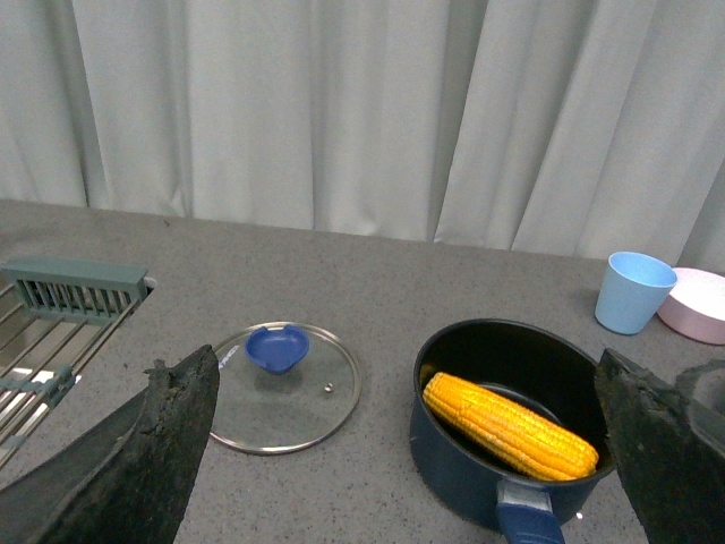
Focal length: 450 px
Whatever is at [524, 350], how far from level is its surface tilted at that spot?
87°
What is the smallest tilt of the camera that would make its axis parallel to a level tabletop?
32°
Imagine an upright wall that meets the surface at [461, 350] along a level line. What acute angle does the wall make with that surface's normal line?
86°
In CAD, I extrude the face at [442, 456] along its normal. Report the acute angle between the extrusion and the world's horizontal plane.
5°
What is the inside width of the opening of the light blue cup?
2.7 inches
